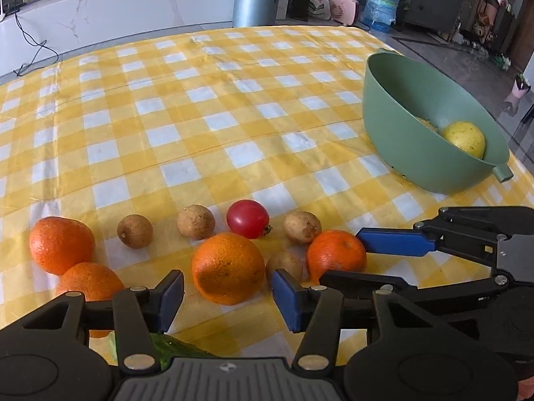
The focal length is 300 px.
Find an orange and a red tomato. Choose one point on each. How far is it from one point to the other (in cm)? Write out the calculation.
Orange: pixel (226, 265), depth ≈ 17.3 cm
Red tomato: pixel (246, 217), depth ≈ 21.2 cm
Difference in the image plane ≈ 3.0 cm
Depth difference = 21.2 - 17.3 = 3.9 cm
Total distance = sqrt(difference in the image plane^2 + depth difference^2) = sqrt(3.0^2 + 3.9^2) = 4.9 cm
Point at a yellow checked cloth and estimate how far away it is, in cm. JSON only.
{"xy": [156, 127], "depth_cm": 29.5}
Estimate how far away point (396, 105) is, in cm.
21.9
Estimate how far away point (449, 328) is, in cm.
5.9
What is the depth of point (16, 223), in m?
0.21
